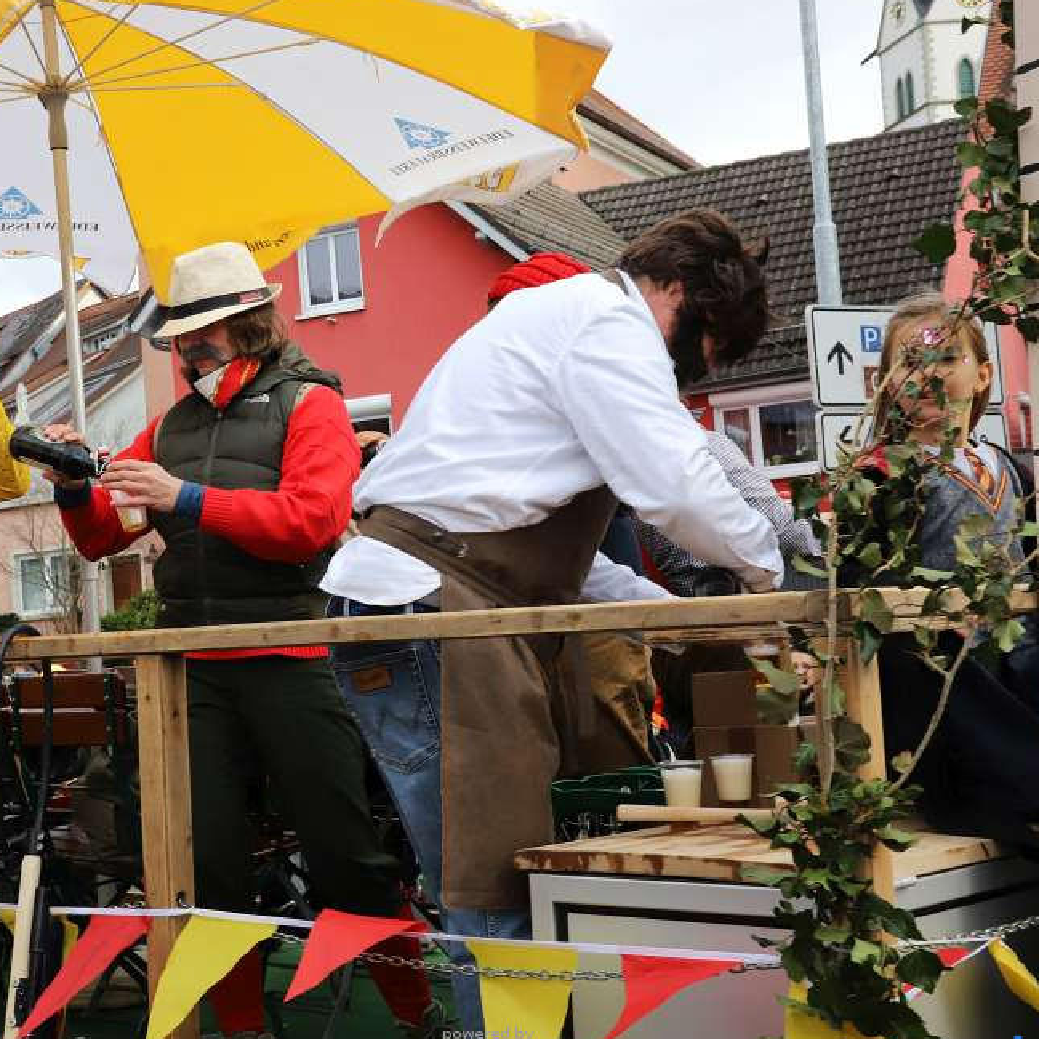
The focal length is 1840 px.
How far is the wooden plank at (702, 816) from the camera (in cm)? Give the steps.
Opposite edges: (616, 812), (770, 816)
True size: about 29.2 cm
Size in the image = sqrt((770 - 616)^2 + (816 - 812)^2) = 154 px
Distance from the camera = focal length * true size / size in the image = 1840 * 29.2 / 154 = 348.9 cm
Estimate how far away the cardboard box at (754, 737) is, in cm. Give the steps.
Opposite edges: (745, 669), (744, 806)
True size: about 29.6 cm
Size in the image = sqrt((745 - 744)^2 + (806 - 669)^2) = 137 px
Distance from the camera = focal length * true size / size in the image = 1840 * 29.6 / 137 = 397.5 cm
